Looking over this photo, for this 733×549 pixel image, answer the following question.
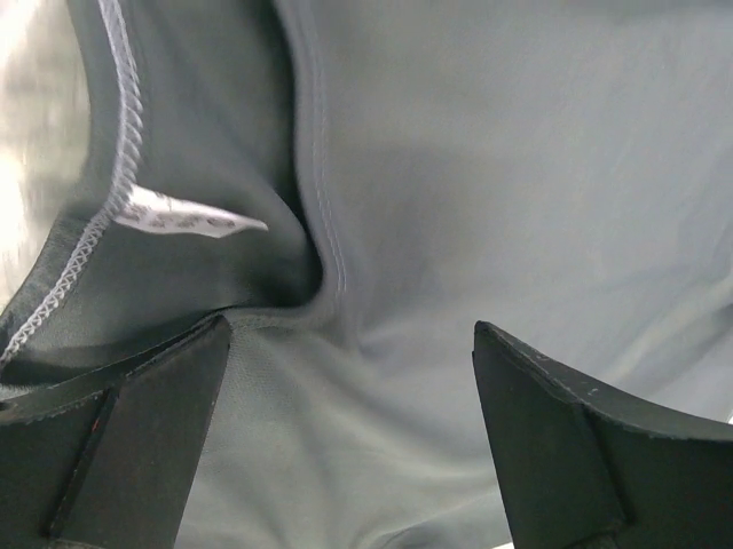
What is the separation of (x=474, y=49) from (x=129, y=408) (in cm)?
13.8

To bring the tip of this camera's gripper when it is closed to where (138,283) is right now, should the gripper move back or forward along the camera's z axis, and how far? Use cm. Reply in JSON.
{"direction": "back", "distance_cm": 2.3}

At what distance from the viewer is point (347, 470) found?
224 millimetres

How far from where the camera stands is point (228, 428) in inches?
6.88

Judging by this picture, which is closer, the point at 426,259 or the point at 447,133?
the point at 447,133

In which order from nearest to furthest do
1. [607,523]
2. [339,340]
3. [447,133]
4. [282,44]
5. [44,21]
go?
[607,523] < [44,21] < [282,44] < [447,133] < [339,340]

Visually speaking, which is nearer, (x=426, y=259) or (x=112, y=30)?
(x=112, y=30)

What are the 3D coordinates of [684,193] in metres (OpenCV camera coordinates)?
(0.164, -0.043, 0.228)

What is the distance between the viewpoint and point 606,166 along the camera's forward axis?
19.3 cm

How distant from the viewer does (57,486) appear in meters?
0.070

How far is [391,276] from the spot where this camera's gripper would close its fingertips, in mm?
33

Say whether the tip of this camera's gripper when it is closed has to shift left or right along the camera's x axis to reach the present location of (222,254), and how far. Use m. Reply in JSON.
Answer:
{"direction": "left", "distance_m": 0.037}

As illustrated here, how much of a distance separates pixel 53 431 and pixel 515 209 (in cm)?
16.6

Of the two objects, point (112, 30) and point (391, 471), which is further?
point (391, 471)

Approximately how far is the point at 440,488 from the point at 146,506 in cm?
21.3

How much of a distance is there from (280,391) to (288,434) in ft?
0.088

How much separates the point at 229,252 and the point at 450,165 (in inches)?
3.21

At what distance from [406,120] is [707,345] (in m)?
0.331

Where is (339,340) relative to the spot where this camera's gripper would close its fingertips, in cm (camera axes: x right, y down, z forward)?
(-0.4, 0.7, 2.4)

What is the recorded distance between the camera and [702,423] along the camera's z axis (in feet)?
0.233

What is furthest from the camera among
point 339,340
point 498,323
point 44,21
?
point 498,323

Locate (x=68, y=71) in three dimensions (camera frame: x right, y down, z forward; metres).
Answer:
(-0.068, -0.047, 0.102)

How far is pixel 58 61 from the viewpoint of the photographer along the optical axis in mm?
100

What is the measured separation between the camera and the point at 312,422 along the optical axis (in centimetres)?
19.4

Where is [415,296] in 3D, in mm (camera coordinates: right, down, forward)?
(20, 8, 183)

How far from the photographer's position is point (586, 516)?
7.2cm

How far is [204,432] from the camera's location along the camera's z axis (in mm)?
132
